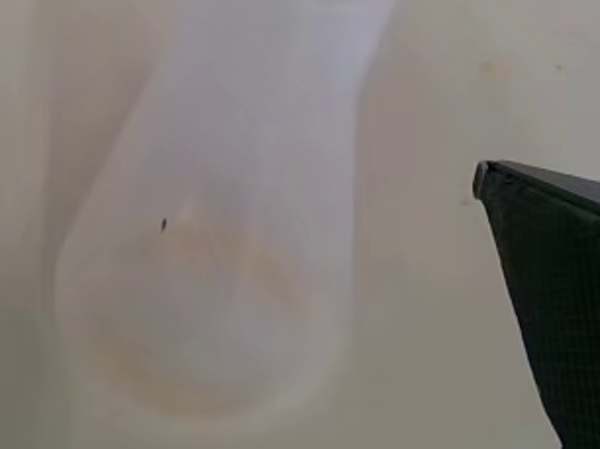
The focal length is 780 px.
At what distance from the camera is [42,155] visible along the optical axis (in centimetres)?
25.8

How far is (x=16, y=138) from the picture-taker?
0.261m

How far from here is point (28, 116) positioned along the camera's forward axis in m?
0.271

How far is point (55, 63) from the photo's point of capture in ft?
0.969

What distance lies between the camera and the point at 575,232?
0.085m
